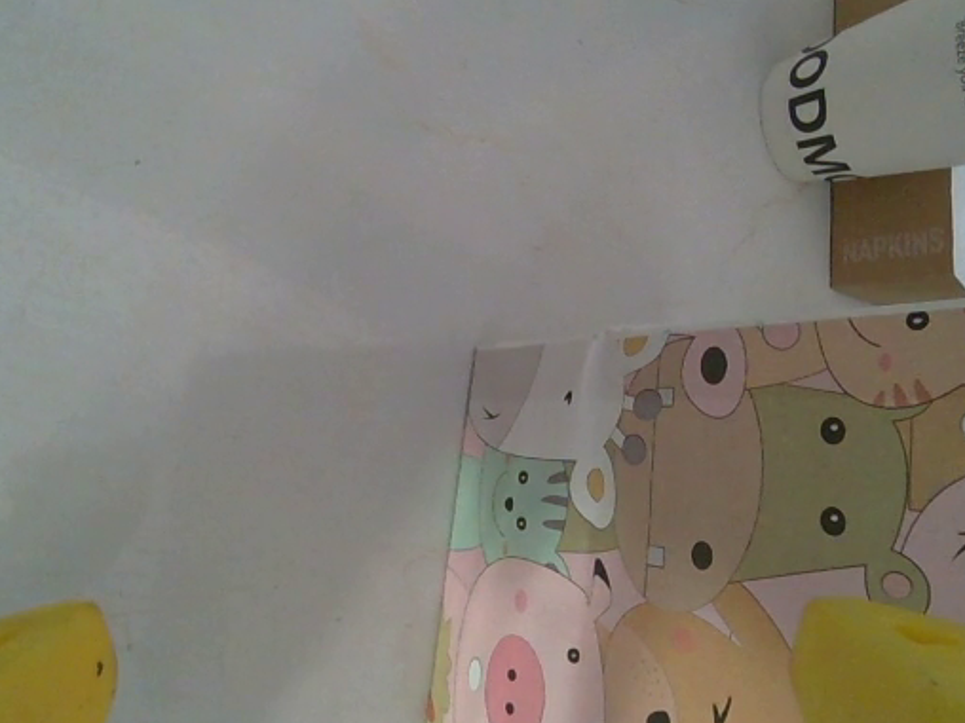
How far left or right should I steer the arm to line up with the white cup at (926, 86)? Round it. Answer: Right by 8 inches.
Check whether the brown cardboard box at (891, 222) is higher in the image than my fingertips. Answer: Yes.
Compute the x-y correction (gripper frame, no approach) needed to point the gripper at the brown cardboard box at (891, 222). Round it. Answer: Right by 9 inches and down by 1 inch.
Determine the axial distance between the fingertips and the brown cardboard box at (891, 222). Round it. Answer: 12 inches.
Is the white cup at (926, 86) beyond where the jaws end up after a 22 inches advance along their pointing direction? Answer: No.
